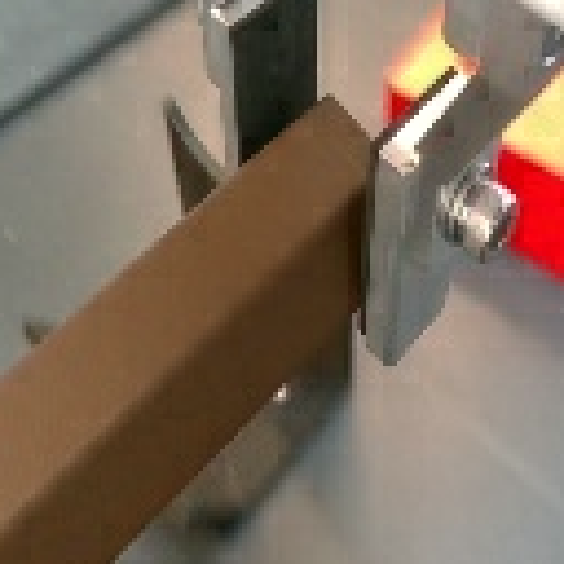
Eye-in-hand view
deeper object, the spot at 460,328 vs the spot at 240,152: The spot at 460,328.
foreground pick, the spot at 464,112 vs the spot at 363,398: The spot at 464,112.
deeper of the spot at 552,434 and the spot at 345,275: The spot at 552,434.
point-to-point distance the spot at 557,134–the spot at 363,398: 14.4 cm.
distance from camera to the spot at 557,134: 35.9 cm.
